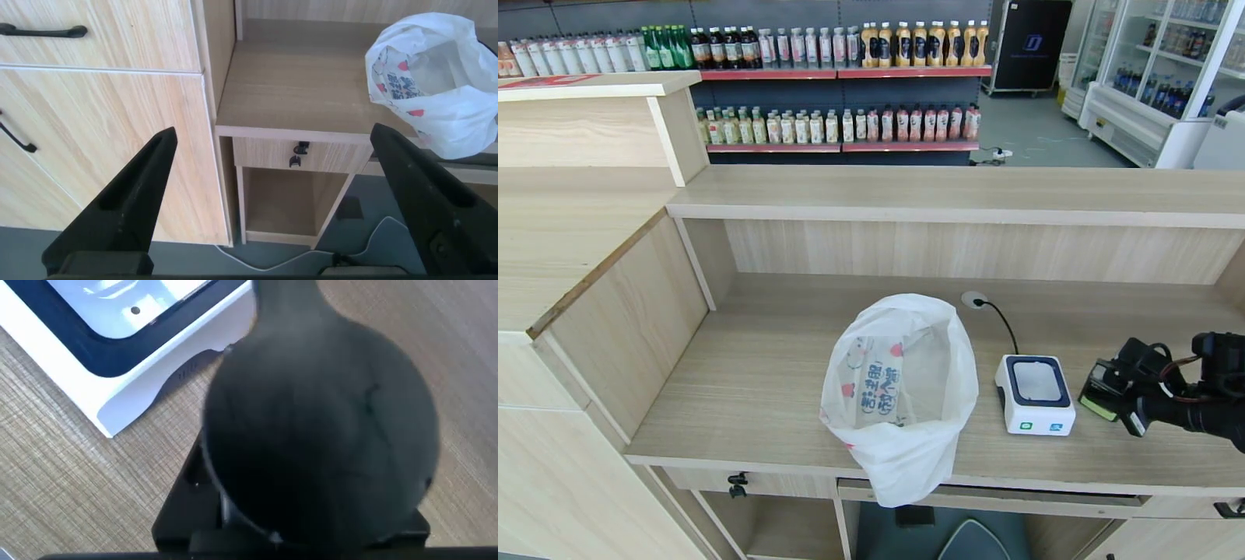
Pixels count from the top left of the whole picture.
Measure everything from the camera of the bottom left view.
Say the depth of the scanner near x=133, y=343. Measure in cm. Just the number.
9.6
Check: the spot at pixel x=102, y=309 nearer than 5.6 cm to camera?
no
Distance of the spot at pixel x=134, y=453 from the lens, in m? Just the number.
0.144
